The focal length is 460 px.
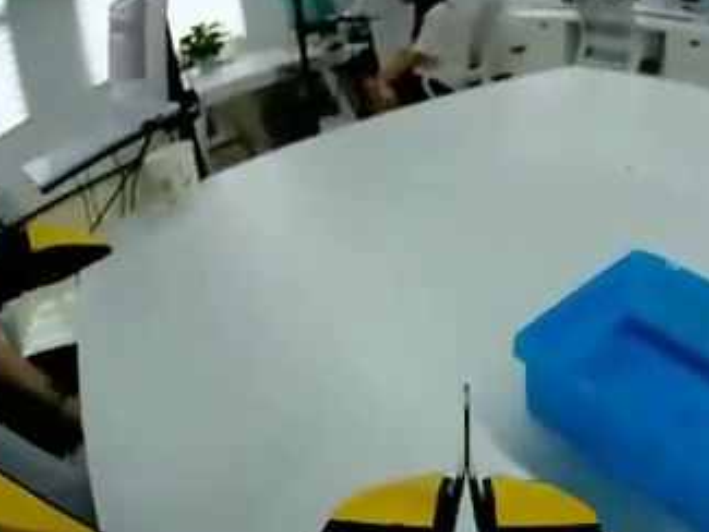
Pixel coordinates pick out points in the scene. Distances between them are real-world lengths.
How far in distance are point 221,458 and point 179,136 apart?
740mm

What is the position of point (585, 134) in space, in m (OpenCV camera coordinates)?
(0.317, -0.188, 0.570)

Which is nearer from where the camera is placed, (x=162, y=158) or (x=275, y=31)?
(x=162, y=158)

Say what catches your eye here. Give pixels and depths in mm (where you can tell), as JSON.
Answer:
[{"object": "container", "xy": [694, 393], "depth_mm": 202}, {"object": "tweezers", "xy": [467, 448]}]

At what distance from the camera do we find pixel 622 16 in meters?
2.182

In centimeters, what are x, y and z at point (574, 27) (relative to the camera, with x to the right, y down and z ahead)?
(141.0, -163.8, 255.8)

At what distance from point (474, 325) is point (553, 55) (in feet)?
10.459

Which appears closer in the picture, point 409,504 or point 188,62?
point 409,504

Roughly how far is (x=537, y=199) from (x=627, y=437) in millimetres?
311

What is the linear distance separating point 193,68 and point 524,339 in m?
3.279

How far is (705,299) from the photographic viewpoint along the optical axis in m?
0.209

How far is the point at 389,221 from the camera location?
0.456 m

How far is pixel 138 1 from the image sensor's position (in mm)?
667

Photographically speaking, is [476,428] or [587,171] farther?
[587,171]

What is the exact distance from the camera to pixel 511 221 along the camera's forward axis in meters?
0.410

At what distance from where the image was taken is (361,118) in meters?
2.319

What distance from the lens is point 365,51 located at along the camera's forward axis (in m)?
2.267

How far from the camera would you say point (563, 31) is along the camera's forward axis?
8.550 feet
